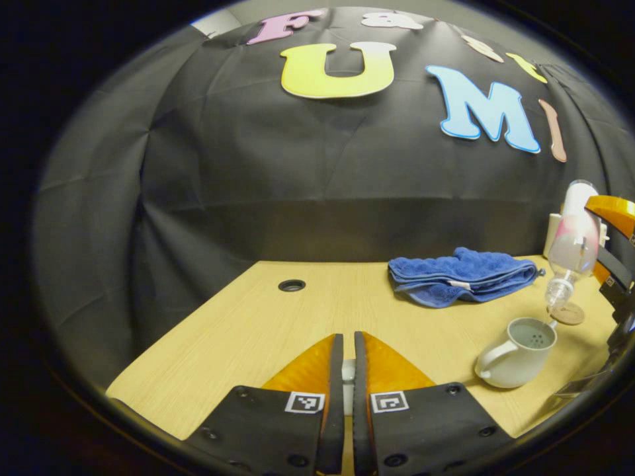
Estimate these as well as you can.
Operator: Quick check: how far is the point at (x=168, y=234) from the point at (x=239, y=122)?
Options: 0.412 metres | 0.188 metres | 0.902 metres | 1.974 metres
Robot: 0.412 metres
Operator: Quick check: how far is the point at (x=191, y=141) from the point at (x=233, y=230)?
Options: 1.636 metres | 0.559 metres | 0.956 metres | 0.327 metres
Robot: 0.327 metres
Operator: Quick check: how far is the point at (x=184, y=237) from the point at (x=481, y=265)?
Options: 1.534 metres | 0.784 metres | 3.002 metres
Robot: 0.784 metres
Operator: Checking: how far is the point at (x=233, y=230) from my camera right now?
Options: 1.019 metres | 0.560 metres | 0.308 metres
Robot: 0.560 metres
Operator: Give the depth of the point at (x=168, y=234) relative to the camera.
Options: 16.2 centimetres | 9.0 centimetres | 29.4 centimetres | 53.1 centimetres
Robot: 53.1 centimetres
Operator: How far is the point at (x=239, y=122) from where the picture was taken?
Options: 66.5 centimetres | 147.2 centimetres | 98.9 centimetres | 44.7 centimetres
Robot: 44.7 centimetres
